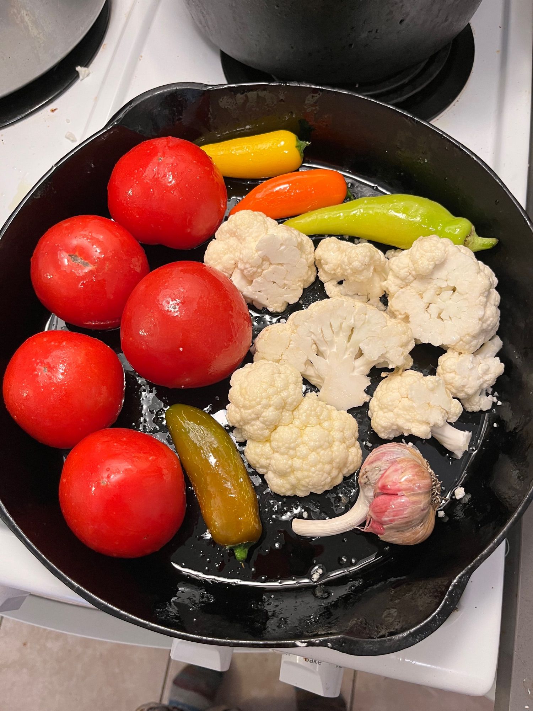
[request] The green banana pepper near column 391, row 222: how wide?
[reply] Approx. 2.9 cm
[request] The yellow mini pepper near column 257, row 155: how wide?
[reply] Approx. 2.6 cm
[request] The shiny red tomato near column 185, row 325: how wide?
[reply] Approx. 7.2 cm
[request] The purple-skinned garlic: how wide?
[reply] Approx. 5.3 cm
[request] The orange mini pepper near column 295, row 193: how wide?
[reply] Approx. 2.5 cm
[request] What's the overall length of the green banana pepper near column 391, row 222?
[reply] Approx. 12.6 cm
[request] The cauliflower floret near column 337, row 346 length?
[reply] Approx. 9.0 cm
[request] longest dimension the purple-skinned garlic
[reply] Approx. 7.9 cm
